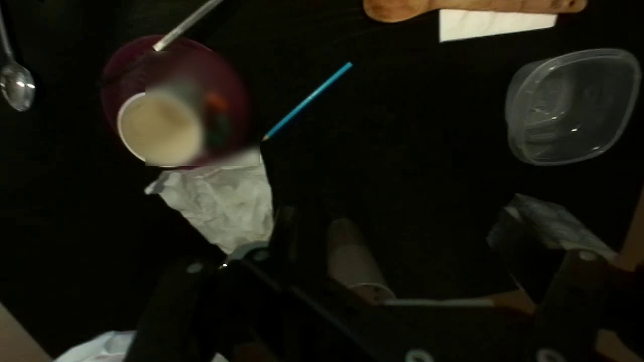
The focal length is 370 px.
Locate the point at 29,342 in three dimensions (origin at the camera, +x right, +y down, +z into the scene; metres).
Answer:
(-0.568, 0.308, 0.712)

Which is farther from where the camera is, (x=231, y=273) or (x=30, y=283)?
(x=30, y=283)

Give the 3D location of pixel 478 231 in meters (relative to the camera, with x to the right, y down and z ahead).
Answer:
(0.289, 0.093, 0.696)

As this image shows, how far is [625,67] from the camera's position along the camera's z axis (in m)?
0.474

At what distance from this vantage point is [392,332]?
75 mm

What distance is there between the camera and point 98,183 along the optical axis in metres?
0.558

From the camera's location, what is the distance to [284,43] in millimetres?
486

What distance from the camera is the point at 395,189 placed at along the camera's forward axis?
0.624m

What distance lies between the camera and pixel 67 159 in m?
0.535

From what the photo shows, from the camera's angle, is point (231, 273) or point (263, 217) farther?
point (263, 217)

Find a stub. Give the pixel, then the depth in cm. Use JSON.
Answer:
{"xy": [187, 24], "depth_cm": 43.7}

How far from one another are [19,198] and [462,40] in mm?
688

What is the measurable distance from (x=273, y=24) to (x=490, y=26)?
29.3cm

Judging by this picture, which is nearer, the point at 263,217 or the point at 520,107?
the point at 520,107

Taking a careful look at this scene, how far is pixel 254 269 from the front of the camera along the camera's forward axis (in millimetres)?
109

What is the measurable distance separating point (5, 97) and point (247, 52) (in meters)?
0.320

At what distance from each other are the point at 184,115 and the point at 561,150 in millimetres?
536

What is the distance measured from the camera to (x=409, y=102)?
548 millimetres
